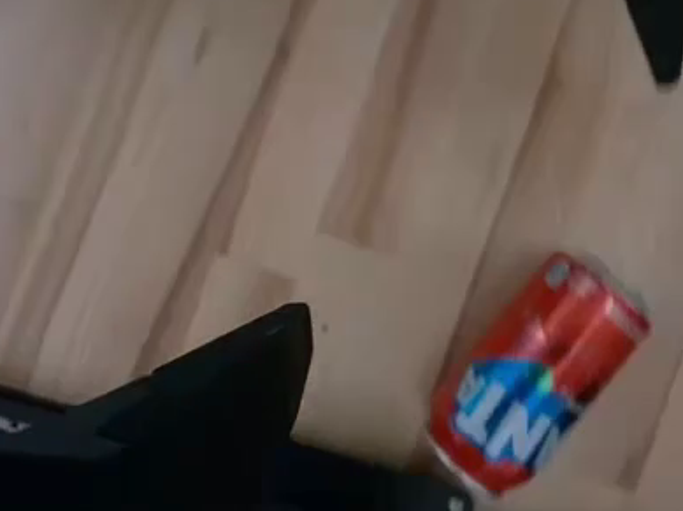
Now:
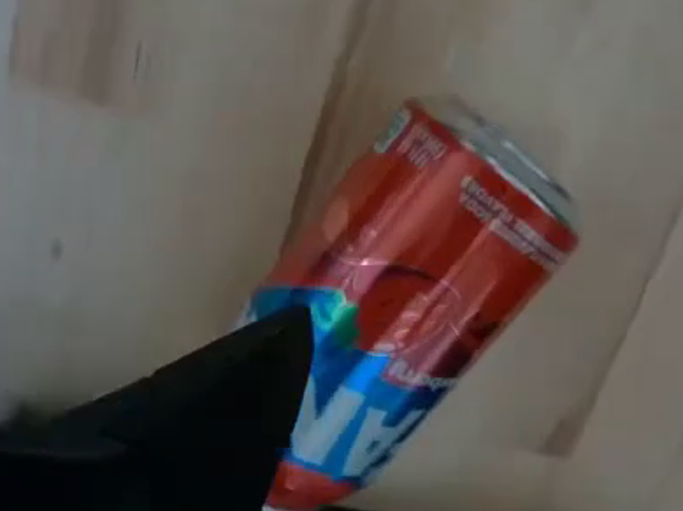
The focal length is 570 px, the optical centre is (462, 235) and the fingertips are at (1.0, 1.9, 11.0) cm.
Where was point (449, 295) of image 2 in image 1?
[585, 354]
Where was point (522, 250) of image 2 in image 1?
[622, 329]
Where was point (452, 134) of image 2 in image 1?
[582, 269]
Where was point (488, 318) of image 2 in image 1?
[602, 366]
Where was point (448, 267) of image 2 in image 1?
[583, 336]
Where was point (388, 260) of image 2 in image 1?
[551, 334]
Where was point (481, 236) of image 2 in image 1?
[601, 320]
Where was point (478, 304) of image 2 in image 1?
[600, 360]
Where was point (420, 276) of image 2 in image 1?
[568, 343]
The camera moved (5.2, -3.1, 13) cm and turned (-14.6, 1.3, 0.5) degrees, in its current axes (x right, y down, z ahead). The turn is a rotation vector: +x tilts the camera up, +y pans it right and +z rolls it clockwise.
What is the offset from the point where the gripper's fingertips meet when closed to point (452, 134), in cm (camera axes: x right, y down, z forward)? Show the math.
Same point in image 1: (582, 269)
Lens distortion: small
Corrected for the turn = (582, 269) rotated by (14.6, -1.3, -0.5) degrees = (570, 121)
Shift in x = 570 - 452 = 118 px
Pixels from centre = 570 - 462 = 108 px
Depth = (focal length * move right - pixels from centre * move ahead) / shift = (570 * 5.2 - 108 * 13) / 118 = (2964 - 1404) / 118 = 1560 / 118 = 13.2 cm
Right of the camera = (x - centre x) * depth / focal length = (452 - 462) * 13.2 / 570 = -0.2 cm
Down from the camera = (y - centre y) * depth / focal length = (134 - 235) * 13.2 / 570 = -2.3 cm
From the fingertips = (right, down, depth) - fingertips = (-0.2, -2.3, 13.2) - (1.0, 1.9, 11.0) = (-1.2, -4.2, 2.2) cm
Between the fingers? no
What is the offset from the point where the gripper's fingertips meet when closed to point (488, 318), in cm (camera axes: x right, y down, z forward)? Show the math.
Same point in image 1: (602, 366)
Lens distortion: small
Corrected for the turn = (602, 366) rotated by (14.6, -1.3, -0.5) degrees = (586, 217)
Shift in y = 217 - 318 = -101 px
Pixels from centre = 217 - 235 = -18 px
Depth = (focal length * move down - pixels from centre * move ahead) / shift = (570 * (-3.1) - (-18) * 13) / (-101) = (-1767 - (-234)) / (-101) = -1533 / (-101) = 15.2 cm
Right of the camera = (x - centre x) * depth / focal length = (488 - 462) * 15.2 / 570 = 0.7 cm
Down from the camera = (y - centre y) * depth / focal length = (318 - 235) * 15.2 / 570 = 2.2 cm
From the fingertips = (right, down, depth) - fingertips = (0.7, 2.2, 15.2) - (1.0, 1.9, 11.0) = (-0.3, 0.3, 4.2) cm
Between the fingers? no
